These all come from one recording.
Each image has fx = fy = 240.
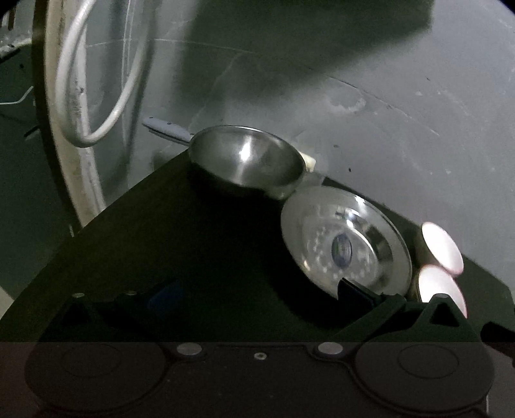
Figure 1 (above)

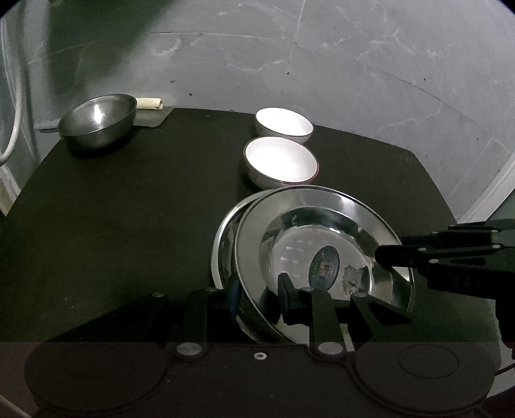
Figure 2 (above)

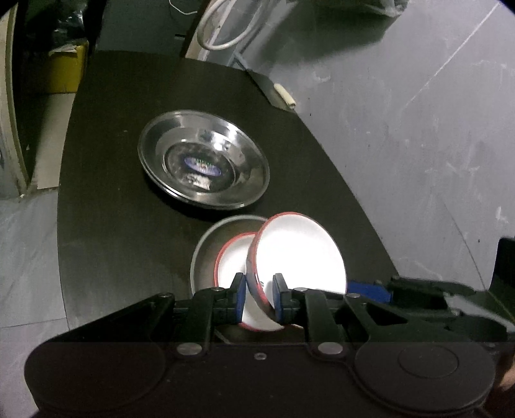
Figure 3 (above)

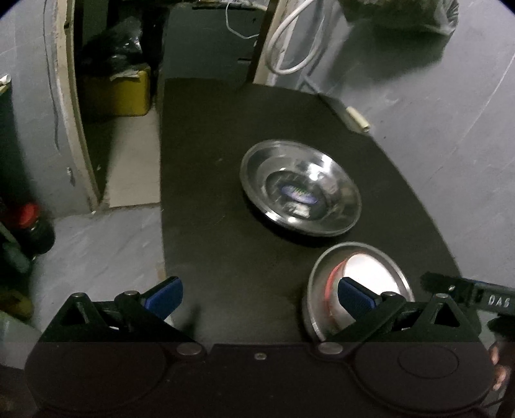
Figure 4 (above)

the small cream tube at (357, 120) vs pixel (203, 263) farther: the small cream tube at (357, 120)
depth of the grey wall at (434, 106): 13.7 inches
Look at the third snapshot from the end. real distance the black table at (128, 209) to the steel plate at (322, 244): 8.1 inches
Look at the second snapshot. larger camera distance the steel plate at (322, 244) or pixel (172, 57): pixel (172, 57)
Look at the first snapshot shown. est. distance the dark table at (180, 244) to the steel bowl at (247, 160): 5.7 inches
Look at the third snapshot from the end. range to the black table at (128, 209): 9.3 inches
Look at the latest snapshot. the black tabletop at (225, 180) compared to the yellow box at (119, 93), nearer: the black tabletop
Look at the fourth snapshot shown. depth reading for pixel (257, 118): 16.3 inches
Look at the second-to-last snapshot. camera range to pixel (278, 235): 7.0 inches
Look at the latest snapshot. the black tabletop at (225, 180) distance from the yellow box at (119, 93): 60.7 inches
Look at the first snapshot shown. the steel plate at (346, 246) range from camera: 10.4 inches
